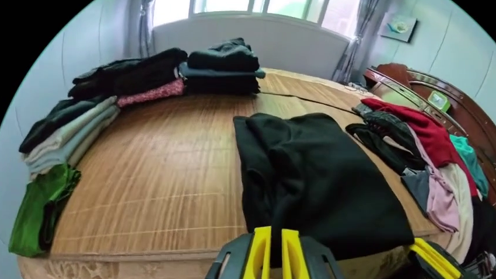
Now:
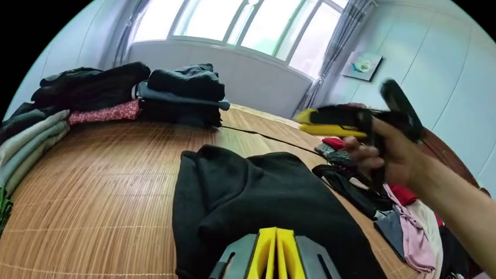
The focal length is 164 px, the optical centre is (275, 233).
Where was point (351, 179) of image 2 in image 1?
[385, 137]
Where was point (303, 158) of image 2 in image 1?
[337, 117]
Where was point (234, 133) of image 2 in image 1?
[272, 98]
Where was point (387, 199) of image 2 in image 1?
[420, 159]
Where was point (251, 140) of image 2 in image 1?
[289, 103]
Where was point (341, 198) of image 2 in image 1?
[370, 153]
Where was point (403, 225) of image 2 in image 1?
[431, 184]
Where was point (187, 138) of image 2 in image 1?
[232, 106]
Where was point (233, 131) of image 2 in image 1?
[271, 96]
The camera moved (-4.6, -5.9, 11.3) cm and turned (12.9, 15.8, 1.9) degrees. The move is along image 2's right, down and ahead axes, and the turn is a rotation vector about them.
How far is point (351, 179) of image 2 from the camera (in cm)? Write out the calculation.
Match in image 1: (385, 137)
Lens distortion: too large to triangulate
Depth by eye ≈ 75.4 cm
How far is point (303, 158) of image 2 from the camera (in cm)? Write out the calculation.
Match in image 1: (337, 117)
Lens distortion: too large to triangulate
Depth by eye ≈ 76.6 cm
